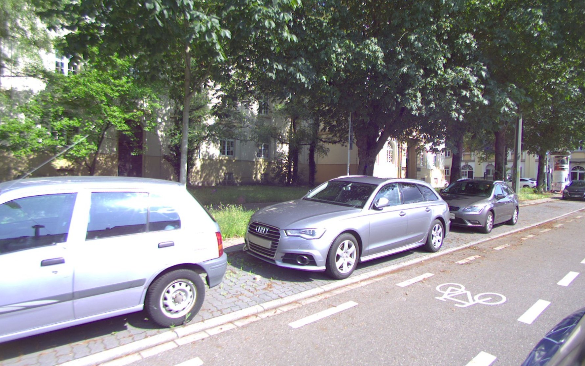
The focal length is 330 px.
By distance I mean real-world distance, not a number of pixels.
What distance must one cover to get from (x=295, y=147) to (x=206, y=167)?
25.4ft

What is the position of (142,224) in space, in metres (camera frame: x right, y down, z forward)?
(-1.86, 0.50, 4.08)

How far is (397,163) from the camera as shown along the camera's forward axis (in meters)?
35.1

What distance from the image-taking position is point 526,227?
10379mm

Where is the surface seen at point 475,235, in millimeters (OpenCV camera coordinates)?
(4743, 1314, 8541)

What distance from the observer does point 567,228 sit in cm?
1036

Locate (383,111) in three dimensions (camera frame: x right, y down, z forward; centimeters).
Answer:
(298, -223, 1064)

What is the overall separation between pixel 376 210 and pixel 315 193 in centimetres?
146

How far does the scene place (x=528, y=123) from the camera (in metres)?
28.6

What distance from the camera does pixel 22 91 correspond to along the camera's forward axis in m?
19.7

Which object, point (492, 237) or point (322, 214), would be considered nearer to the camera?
point (322, 214)

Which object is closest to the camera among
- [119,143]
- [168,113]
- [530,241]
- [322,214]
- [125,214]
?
[125,214]

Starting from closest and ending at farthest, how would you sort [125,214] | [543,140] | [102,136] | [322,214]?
[125,214]
[322,214]
[102,136]
[543,140]

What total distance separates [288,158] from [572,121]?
2286 cm

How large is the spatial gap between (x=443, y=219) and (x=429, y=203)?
0.87 m

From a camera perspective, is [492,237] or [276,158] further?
[276,158]

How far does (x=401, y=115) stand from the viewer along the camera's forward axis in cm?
1103

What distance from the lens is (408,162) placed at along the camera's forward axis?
3742 cm

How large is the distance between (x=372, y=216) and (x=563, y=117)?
95.6 feet

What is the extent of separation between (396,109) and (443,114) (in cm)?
203

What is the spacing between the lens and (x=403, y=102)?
27.7 ft

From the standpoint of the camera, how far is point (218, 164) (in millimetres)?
28392
